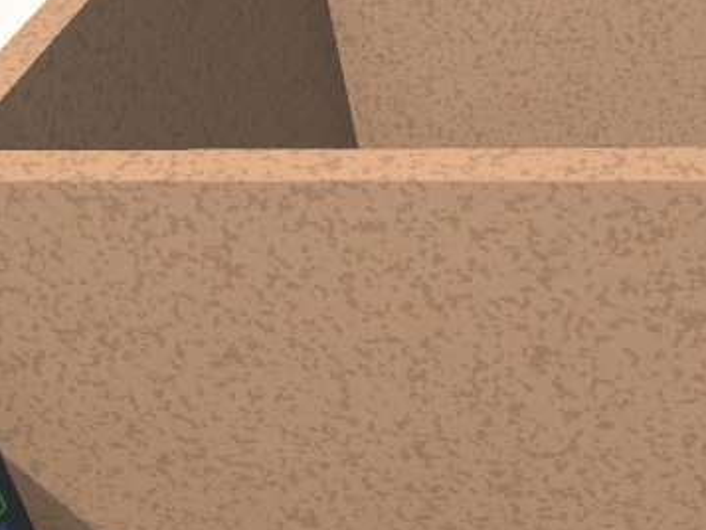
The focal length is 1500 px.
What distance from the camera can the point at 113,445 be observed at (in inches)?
16.53

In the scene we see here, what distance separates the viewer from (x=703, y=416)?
0.36 metres

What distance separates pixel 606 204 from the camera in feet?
1.08

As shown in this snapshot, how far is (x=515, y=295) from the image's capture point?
0.35 metres

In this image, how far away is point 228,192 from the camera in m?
0.36
